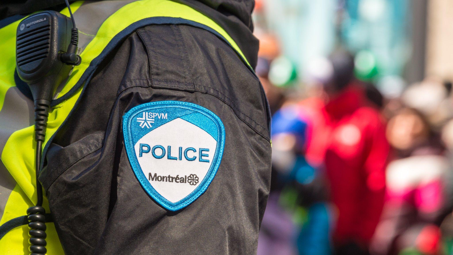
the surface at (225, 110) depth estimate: 79.5 centimeters
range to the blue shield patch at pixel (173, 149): 75.5 centimeters
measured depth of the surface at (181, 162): 75.6 centimeters
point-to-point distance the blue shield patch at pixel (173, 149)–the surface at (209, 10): 21.6 centimeters
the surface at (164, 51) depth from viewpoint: 80.3 centimeters
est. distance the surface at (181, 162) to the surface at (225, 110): 7.7 centimeters
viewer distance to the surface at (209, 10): 90.0 centimeters
